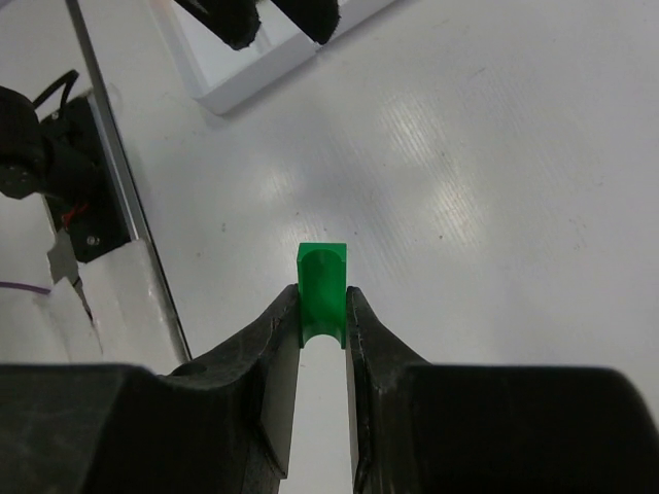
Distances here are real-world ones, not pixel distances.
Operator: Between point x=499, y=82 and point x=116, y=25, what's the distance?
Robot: Straight line: 46.8 centimetres.
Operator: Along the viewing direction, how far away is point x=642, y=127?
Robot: 33.8 centimetres, roughly.
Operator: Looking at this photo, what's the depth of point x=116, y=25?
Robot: Somewhere near 50.6 centimetres.
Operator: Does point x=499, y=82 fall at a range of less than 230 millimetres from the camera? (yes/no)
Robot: no
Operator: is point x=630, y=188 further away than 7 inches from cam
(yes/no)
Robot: yes
